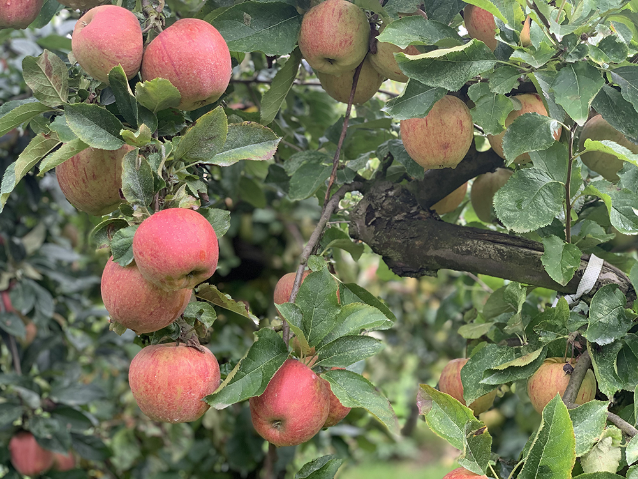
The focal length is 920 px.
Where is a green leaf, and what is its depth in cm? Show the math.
Pixel: (448, 64)
Edges: (401, 71), (496, 59)
Apparent span = sqrt((496 - 401)^2 + (71 - 59)^2) = 96 px
True span: about 8.2 cm
Distance from the camera = focal length * true span / apparent span = 920 * 8.2 / 96 = 78.6 cm
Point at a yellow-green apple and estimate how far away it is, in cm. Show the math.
Pixel: (173, 381)
Edges: (129, 384), (219, 377)
Apparent span = sqrt((219 - 129)^2 + (384 - 377)^2) = 90 px
True span: about 7.4 cm
Distance from the camera = focal length * true span / apparent span = 920 * 7.4 / 90 = 75.6 cm
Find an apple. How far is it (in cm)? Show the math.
Pixel: (190, 61)
Edges: (159, 34), (224, 91)
Apparent span = sqrt((224 - 159)^2 + (91 - 34)^2) = 86 px
True span: about 7.3 cm
Distance from the camera = focal length * true span / apparent span = 920 * 7.3 / 86 = 78.1 cm
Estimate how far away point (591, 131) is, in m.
0.91
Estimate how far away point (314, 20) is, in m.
0.86
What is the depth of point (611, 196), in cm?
78.9
